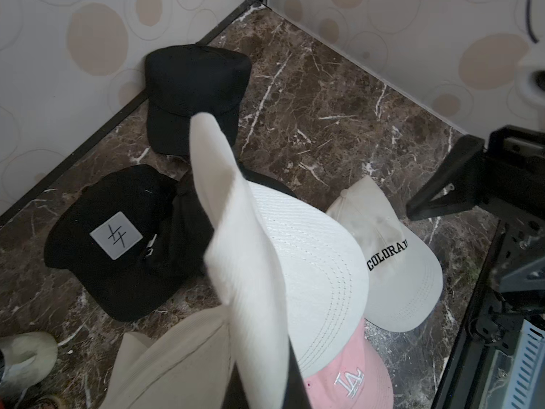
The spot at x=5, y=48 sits 12.0in from the camera.
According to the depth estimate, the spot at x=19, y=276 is 14.2in from the camera.
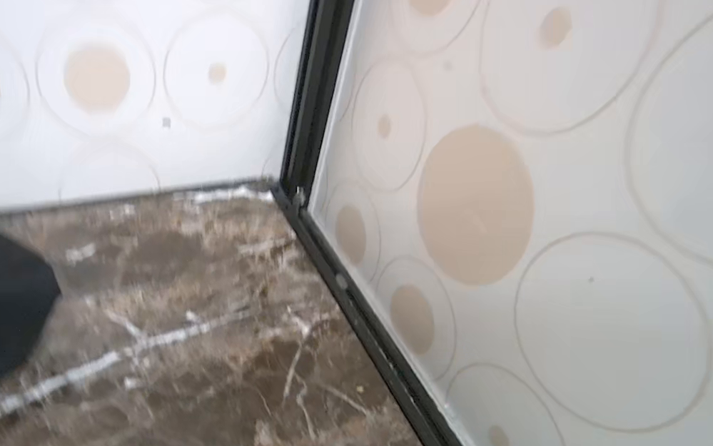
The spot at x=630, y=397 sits 11.7in from the camera.
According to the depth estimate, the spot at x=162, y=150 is 18.5in from the camera.
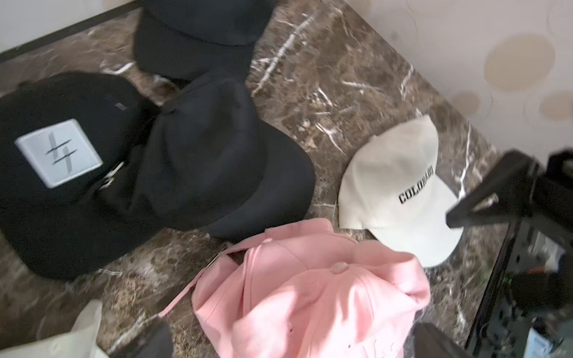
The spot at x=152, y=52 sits 14.7in from the camera.
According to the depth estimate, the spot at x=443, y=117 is 20.5in from the camera.
